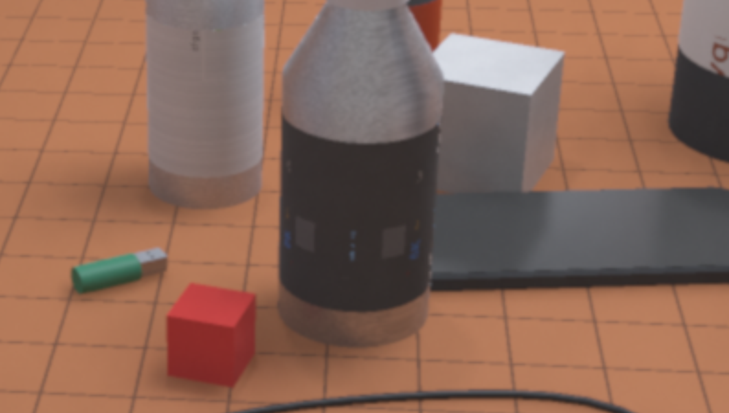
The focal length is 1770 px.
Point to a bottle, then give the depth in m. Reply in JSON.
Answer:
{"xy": [204, 48], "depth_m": 0.713}

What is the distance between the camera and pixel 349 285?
63.9 cm

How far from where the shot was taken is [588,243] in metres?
0.714

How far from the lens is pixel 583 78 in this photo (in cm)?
88.9

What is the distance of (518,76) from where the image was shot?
75.3 centimetres

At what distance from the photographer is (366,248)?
24.88 inches

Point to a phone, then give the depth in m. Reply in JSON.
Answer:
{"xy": [597, 239], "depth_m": 0.717}

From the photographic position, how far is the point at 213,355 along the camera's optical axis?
2.028 feet

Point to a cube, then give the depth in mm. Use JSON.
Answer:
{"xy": [496, 114], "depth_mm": 745}

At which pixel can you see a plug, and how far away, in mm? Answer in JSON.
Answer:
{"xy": [118, 270], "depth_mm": 678}

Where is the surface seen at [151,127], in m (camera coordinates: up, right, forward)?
(0.033, -0.090, 0.743)

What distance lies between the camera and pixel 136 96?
0.850 metres

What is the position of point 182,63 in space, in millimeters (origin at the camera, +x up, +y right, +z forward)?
(58, -74, 717)

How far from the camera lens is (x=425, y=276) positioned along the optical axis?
2.150 ft
